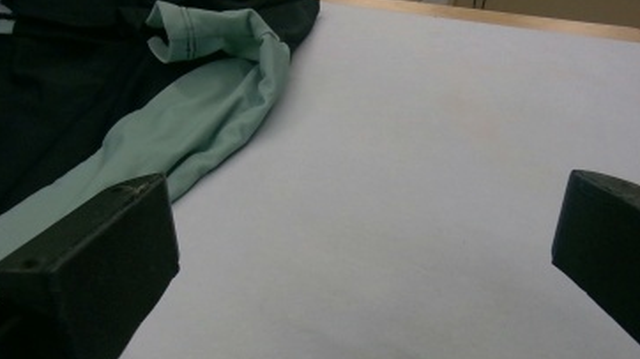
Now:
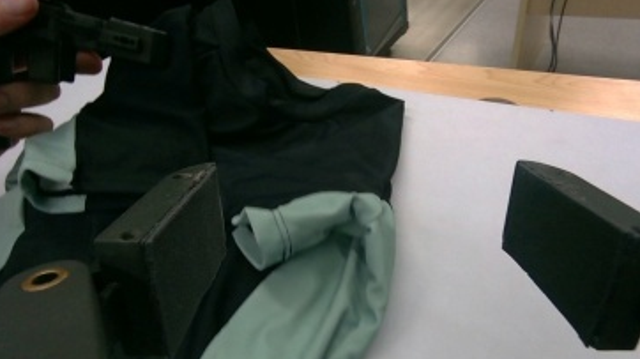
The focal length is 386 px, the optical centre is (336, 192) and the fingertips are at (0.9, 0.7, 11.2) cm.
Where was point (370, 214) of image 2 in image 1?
[263, 29]
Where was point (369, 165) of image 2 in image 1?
[277, 30]
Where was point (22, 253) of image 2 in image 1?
out of view
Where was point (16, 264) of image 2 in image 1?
out of view
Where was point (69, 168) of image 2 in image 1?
out of view
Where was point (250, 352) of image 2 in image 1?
[157, 118]
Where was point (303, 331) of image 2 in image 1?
[204, 112]
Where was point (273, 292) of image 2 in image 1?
[182, 87]
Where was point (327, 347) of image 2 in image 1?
[224, 119]
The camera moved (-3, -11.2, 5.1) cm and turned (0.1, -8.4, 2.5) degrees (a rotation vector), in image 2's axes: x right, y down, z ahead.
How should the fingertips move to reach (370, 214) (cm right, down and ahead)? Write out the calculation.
Match in image 1: (263, 29)
Lens distortion: small
With the camera's turn undone = (263, 29) rotated by (-0.1, 8.4, -2.5) degrees = (314, 35)
Shift in y = 35 - 214 = -179 px
Pixels from centre = 35 - 192 = -157 px
Depth = (focal length · move down - pixels from centre · move ahead) / shift = (386 · (-11.2) - (-157) · 5.1) / (-179) = (-4323.2 - (-800.7)) / (-179) = -3522.5 / (-179) = 19.7 cm
Right of the camera = (x - centre x) · depth / focal length = (370 - 336) · 19.7 / 386 = 1.7 cm
Down from the camera = (y - centre y) · depth / focal length = (214 - 192) · 19.7 / 386 = 1.1 cm
From the fingertips = (right, down, depth) - fingertips = (1.7, 1.1, 19.7) - (0.9, 0.7, 11.2) = (0.8, 0.4, 8.5) cm
Between the fingers? no
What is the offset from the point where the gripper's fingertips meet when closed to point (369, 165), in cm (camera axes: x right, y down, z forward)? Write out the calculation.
Match in image 1: (277, 30)
Lens distortion: small
With the camera's turn undone = (277, 30) rotated by (-0.1, 8.4, -2.5) degrees = (327, 34)
Shift in y = 34 - 165 = -131 px
Pixels from centre = 34 - 192 = -158 px
Depth = (focal length · move down - pixels from centre · move ahead) / shift = (386 · (-11.2) - (-158) · 5.1) / (-131) = (-4323.2 - (-805.8)) / (-131) = -3517.4 / (-131) = 26.9 cm
Right of the camera = (x - centre x) · depth / focal length = (369 - 336) · 26.9 / 386 = 2.3 cm
Down from the camera = (y - centre y) · depth / focal length = (165 - 192) · 26.9 / 386 = -1.9 cm
From the fingertips = (right, down, depth) - fingertips = (2.3, -1.9, 26.9) - (0.9, 0.7, 11.2) = (1.4, -2.6, 15.7) cm
Between the fingers? no
